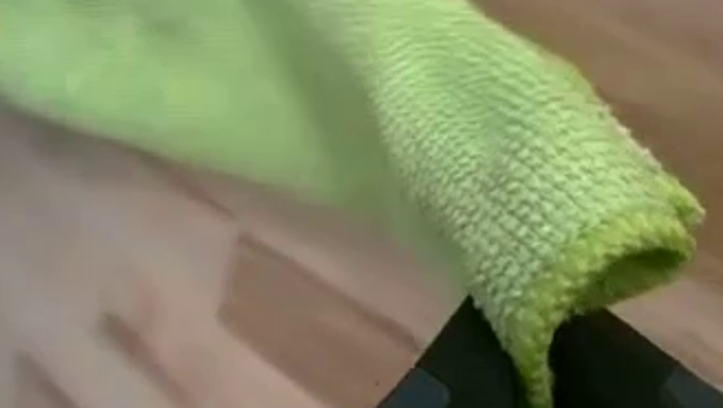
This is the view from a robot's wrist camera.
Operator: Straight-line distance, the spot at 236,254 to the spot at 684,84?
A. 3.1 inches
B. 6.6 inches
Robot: B
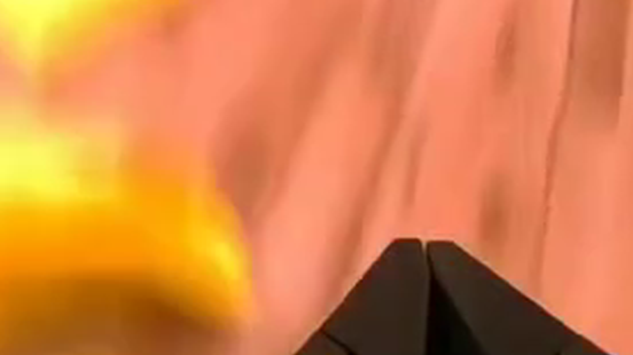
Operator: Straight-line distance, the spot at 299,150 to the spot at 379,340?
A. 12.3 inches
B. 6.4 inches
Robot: A
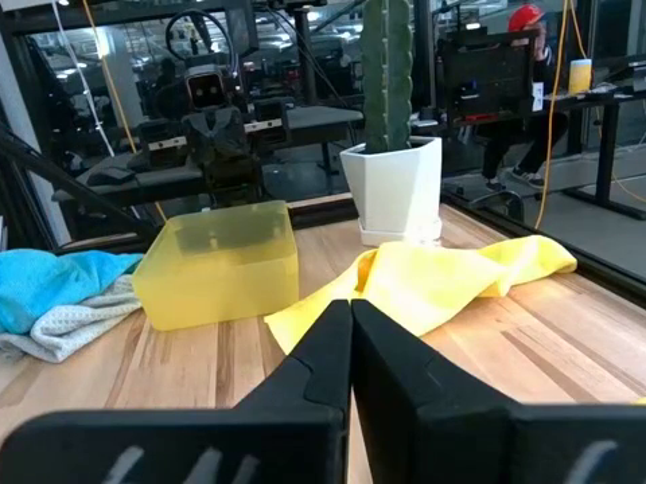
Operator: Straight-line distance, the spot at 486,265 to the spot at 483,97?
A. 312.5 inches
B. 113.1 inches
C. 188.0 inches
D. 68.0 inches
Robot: D
